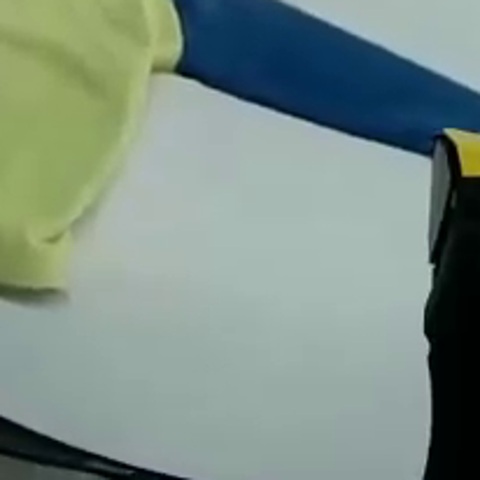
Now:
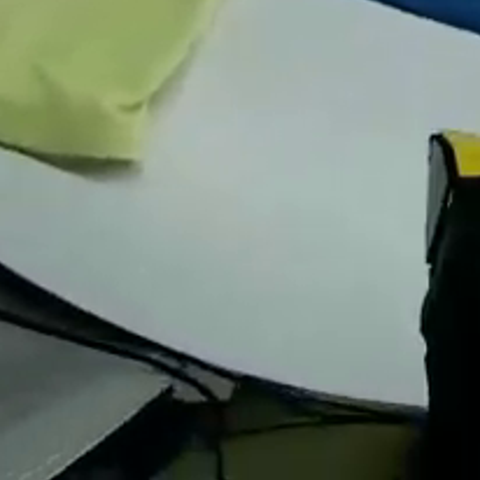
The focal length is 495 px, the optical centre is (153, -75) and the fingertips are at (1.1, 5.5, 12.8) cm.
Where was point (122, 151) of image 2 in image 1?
[47, 280]
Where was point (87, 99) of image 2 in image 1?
[9, 226]
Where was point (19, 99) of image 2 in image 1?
out of view
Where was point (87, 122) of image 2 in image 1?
[10, 250]
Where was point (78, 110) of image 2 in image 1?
[0, 237]
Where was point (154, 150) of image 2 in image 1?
[81, 276]
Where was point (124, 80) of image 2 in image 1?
[46, 206]
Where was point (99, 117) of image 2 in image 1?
[21, 246]
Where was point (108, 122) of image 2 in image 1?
[31, 251]
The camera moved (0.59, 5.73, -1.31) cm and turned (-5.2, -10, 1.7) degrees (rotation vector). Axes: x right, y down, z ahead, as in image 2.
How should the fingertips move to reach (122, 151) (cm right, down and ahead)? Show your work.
In image 1: (47, 280)
Lens distortion: too large to triangulate
Estimated depth ≈ 28.6 cm
Right of the camera ≈ -1.9 cm
Down from the camera ≈ 14.1 cm
Offset = (right, down, depth) - fingertips = (-1.9, 14.1, 28.6) - (1.1, 5.5, 12.8) = (-3.0, 8.6, 15.8) cm
Between the fingers? no
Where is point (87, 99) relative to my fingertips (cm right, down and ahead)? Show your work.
In image 1: (9, 226)
Lens distortion: too large to triangulate
Estimated depth ≈ 31.9 cm
Right of the camera ≈ -4.5 cm
Down from the camera ≈ 11.7 cm
Offset = (right, down, depth) - fingertips = (-4.5, 11.7, 31.9) - (1.1, 5.5, 12.8) = (-5.6, 6.2, 19.1) cm
Between the fingers? no
